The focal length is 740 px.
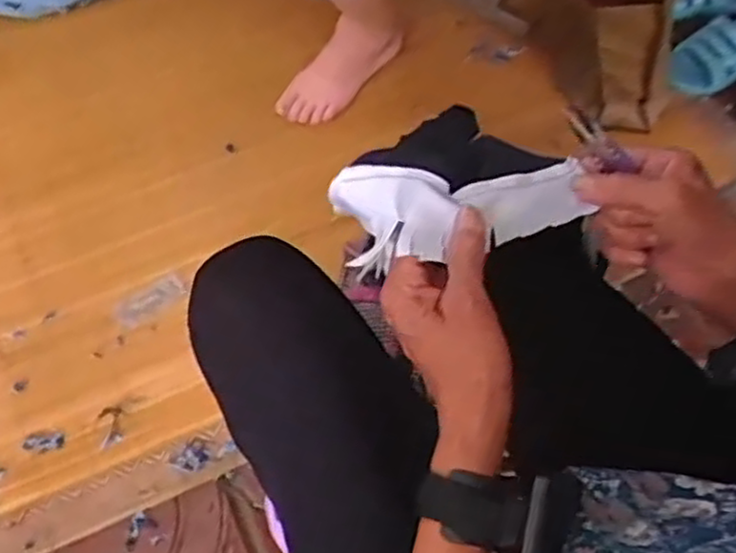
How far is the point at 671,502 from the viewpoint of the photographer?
45.6 cm

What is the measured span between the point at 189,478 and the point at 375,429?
33.8cm

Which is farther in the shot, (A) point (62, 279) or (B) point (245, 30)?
(B) point (245, 30)

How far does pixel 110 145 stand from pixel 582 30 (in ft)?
2.076

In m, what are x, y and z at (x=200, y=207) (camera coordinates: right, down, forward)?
(-0.218, -0.090, 0.967)

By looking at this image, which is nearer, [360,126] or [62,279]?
[62,279]

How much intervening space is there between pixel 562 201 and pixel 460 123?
0.136 meters

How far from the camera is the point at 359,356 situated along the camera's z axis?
22.71 inches

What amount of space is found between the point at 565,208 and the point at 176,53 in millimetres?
748

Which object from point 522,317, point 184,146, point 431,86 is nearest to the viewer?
point 522,317

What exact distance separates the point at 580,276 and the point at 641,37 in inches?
13.09

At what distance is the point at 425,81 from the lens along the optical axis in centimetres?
111.7

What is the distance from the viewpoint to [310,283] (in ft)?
1.863

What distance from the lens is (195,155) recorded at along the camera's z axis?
39.83 inches

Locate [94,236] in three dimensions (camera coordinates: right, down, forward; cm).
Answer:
(-35.4, -5.1, 96.1)

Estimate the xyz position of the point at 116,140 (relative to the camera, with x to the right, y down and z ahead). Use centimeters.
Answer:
(-34.6, -18.7, 102.2)

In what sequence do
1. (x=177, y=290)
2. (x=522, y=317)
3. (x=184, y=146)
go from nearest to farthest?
(x=522, y=317), (x=177, y=290), (x=184, y=146)

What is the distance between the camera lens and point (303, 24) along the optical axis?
1.067m

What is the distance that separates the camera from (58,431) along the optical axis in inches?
33.61

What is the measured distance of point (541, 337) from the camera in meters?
0.755

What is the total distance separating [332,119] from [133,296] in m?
0.364

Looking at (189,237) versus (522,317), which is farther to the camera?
(189,237)

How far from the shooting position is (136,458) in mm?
858
